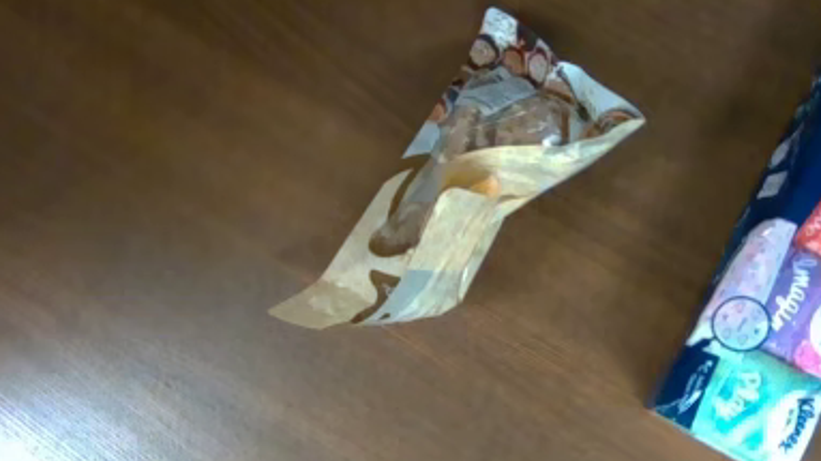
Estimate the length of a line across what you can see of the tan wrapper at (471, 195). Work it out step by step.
Physical size ~ 16.7 cm
Edges: (380, 323), (566, 65)
Apparent size = sqrt((566 - 380)**2 + (323 - 65)**2) = 318 px
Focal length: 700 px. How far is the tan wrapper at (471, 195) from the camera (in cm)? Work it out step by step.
Distance from the camera = focal length * physical size / apparent size = 700 * 16.7 / 318 = 36.8 cm
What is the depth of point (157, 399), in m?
0.43
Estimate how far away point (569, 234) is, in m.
0.41
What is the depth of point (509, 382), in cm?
40.7
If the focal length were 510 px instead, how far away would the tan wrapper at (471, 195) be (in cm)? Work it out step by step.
Distance from the camera = focal length * physical size / apparent size = 510 * 16.7 / 318 = 26.8 cm
